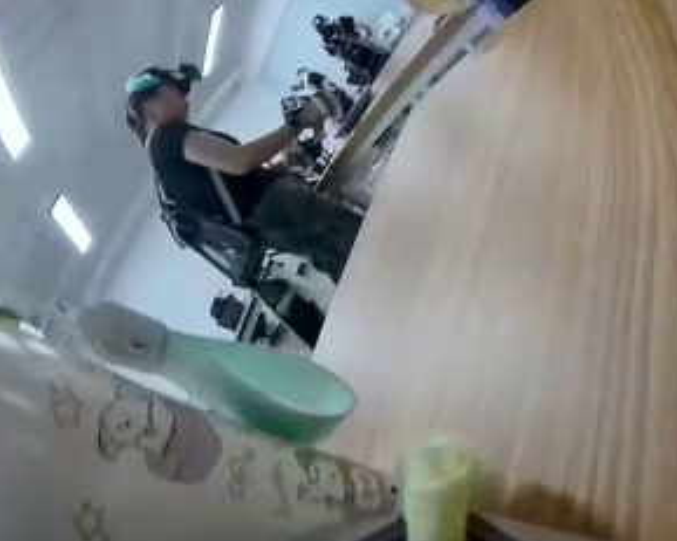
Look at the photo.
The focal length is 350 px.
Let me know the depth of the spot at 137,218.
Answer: 5252mm.
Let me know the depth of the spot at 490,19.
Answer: 505mm.
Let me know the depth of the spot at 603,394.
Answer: 80mm.
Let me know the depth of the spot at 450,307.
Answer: 178mm.
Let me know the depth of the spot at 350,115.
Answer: 1309mm.
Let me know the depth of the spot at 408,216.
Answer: 306mm.
